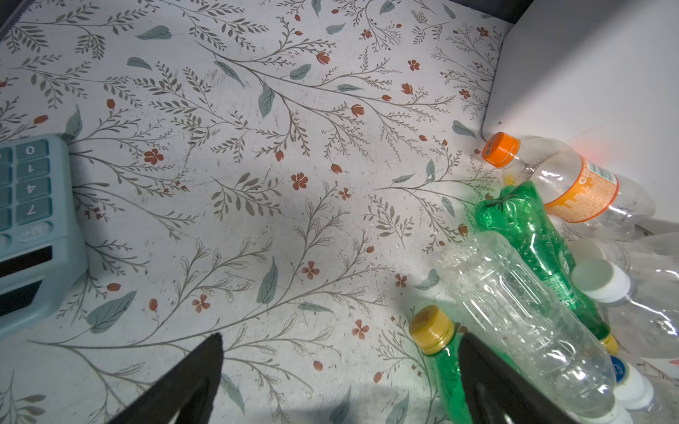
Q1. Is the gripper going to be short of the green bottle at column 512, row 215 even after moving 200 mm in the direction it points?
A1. No.

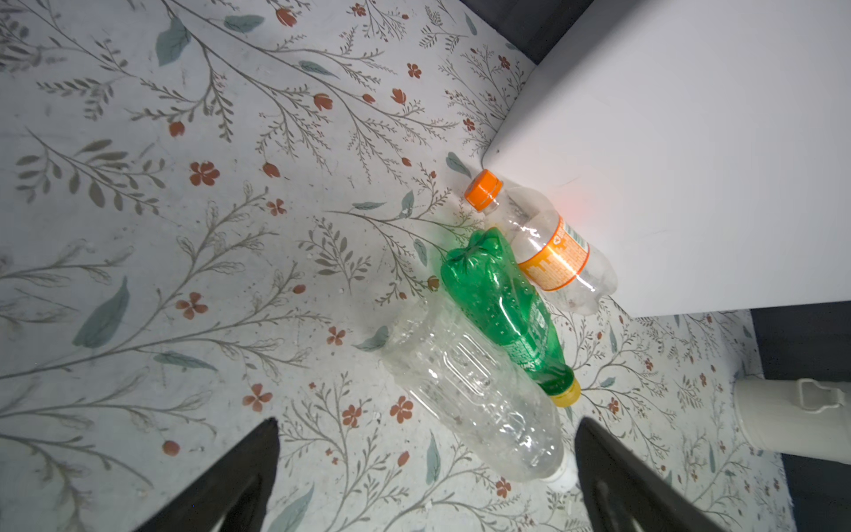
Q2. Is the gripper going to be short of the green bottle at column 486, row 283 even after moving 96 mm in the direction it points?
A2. Yes.

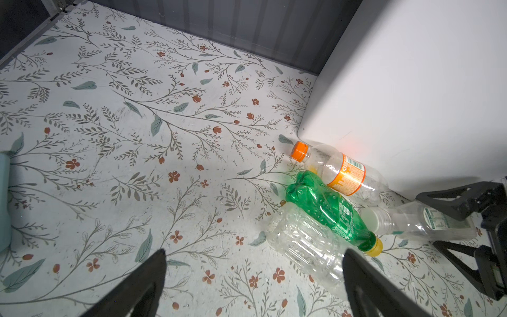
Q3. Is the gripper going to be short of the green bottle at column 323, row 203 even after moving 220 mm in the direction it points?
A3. No.

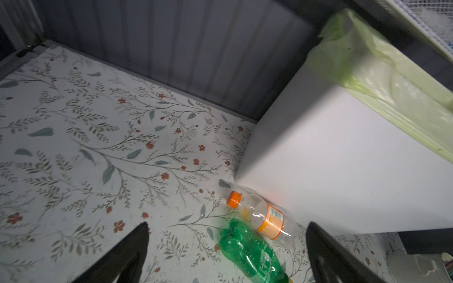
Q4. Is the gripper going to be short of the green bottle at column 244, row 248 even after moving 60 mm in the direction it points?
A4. Yes.

